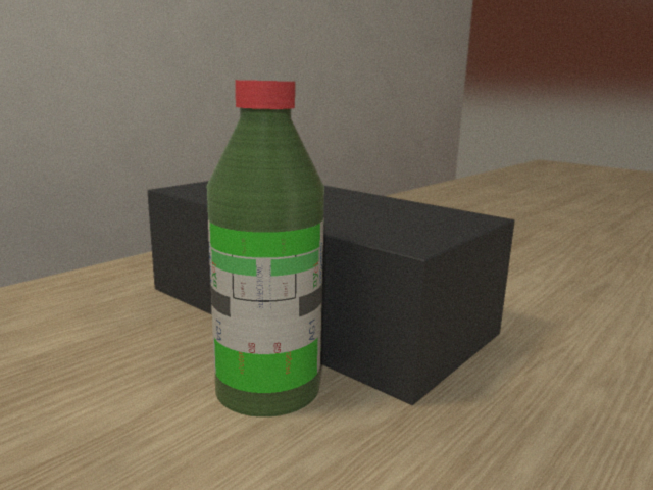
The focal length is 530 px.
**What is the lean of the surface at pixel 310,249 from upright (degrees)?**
0

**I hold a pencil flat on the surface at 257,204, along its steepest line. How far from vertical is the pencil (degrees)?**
0

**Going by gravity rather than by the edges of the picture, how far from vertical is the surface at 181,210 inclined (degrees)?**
0

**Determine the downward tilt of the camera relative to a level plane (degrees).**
17

